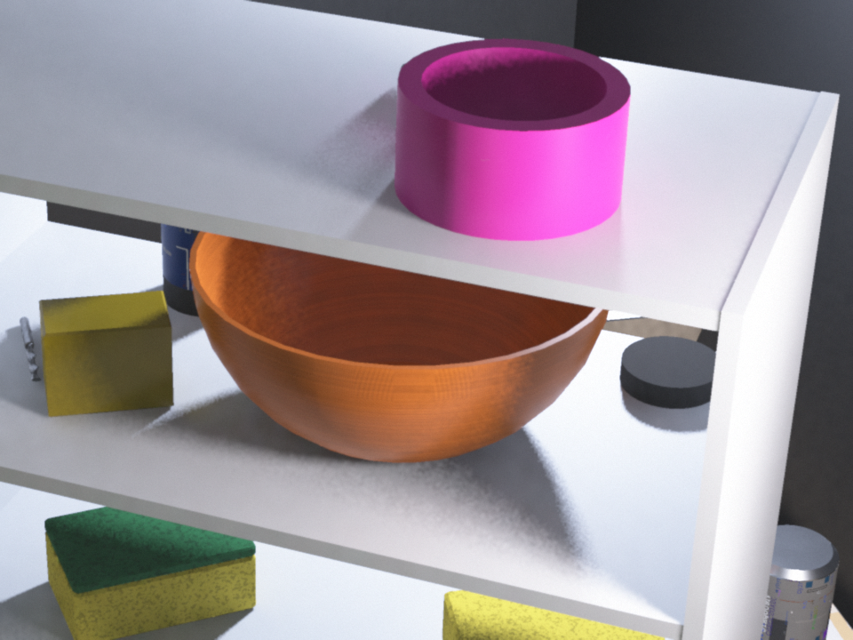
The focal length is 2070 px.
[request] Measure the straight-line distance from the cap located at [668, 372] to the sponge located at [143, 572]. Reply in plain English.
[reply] The cap located at [668, 372] and the sponge located at [143, 572] are 28.6 cm apart.
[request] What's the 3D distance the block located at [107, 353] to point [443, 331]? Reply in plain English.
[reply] Going straight from the block located at [107, 353] to point [443, 331] covers 17.3 cm.
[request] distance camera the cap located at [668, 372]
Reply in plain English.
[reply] Relative to the camera, the cap located at [668, 372] sits at a depth of 101.3 cm.
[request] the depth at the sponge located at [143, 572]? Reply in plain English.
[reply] The estimated depth of the sponge located at [143, 572] from the camera is 105.8 cm.
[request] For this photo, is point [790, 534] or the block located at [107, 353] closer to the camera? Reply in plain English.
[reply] Comparing point [790, 534] and the block located at [107, 353], the smaller distance from the camera belongs to the block located at [107, 353].
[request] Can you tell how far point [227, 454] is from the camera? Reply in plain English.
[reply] Along the camera's viewing axis, point [227, 454] is 95.8 cm out.
